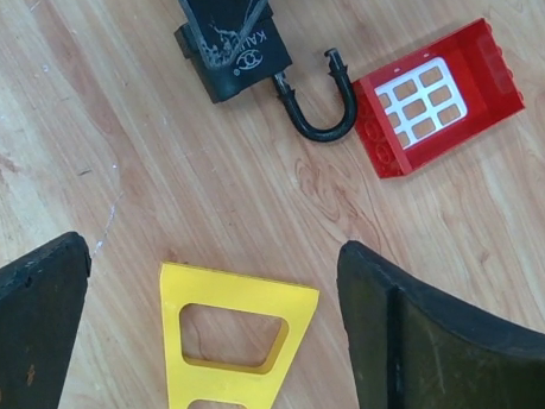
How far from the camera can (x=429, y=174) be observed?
35.0cm

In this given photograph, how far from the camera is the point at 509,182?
1.206 feet

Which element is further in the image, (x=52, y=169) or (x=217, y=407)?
(x=217, y=407)

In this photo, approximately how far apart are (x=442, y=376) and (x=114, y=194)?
0.815 feet

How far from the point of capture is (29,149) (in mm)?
281

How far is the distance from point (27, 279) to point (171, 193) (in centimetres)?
20.1

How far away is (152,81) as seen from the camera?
0.986 ft

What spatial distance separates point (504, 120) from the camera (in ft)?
1.20

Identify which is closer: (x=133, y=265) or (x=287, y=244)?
(x=133, y=265)

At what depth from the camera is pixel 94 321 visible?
0.951 feet

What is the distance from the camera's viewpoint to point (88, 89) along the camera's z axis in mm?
290

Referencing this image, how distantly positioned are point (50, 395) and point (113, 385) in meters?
0.19

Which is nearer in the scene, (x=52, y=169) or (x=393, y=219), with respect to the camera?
(x=52, y=169)

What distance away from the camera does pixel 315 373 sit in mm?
327

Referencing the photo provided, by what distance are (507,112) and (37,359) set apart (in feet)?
1.07

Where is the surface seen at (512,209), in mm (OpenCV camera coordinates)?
(166, 3, 368)

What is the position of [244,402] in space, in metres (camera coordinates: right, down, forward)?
(-0.017, 0.114, 0.298)

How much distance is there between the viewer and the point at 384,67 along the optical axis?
312 mm

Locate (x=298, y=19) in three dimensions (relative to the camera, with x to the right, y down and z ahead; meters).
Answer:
(0.016, -0.119, 0.326)

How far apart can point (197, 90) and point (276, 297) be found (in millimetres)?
133

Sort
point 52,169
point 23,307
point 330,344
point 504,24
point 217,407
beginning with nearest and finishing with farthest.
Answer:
point 23,307, point 52,169, point 217,407, point 330,344, point 504,24

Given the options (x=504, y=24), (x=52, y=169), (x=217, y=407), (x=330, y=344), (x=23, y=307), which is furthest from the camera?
(x=504, y=24)

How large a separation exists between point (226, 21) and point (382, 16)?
0.524 ft
